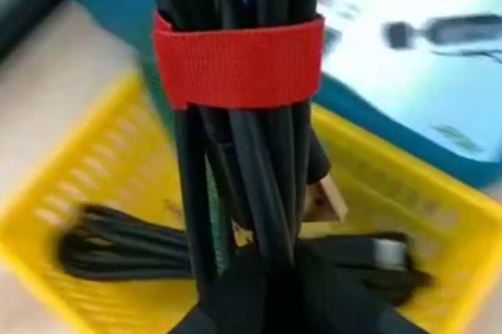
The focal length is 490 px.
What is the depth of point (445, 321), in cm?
14.5
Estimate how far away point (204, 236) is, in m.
0.102
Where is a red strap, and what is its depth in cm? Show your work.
Location: (244, 67)
Edge pixels: (157, 62), (319, 65)
Span in pixels = sqrt((319 - 157)^2 + (65 - 62)^2) = 162 px
Real span: about 3.0 cm
Depth = focal length * real span / span in pixels = 490 * 3.0 / 162 = 9.1 cm
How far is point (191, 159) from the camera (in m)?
0.097
